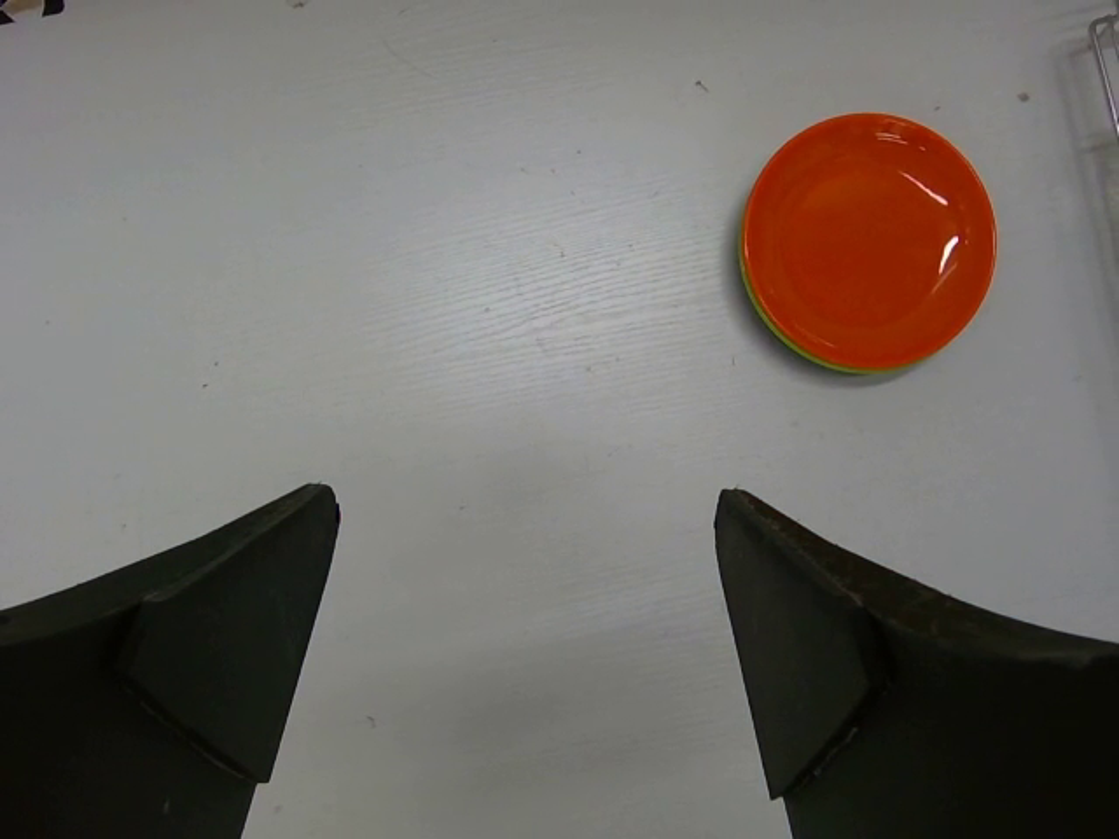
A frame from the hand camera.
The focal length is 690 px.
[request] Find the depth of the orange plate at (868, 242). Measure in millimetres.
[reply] 416 millimetres
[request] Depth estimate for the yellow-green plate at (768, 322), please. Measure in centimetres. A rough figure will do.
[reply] 40 centimetres
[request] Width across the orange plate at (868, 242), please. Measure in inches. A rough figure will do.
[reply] 6 inches
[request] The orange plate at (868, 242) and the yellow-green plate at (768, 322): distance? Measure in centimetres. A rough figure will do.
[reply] 8 centimetres
